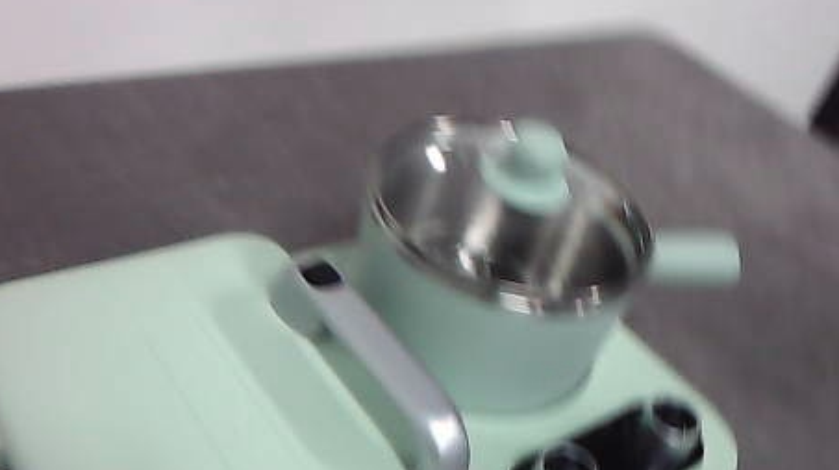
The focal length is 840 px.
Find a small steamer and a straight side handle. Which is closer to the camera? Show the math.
Small steamer: pixel (500, 322), depth ≈ 40.2 cm
Straight side handle: pixel (686, 256), depth ≈ 51.6 cm
Comparison: 40.2 < 51.6
Closer: small steamer
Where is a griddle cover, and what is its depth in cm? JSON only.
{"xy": [169, 441], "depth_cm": 36.5}
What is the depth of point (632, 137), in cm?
86.7
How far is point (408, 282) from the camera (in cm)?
41.2
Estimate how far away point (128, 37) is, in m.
0.690
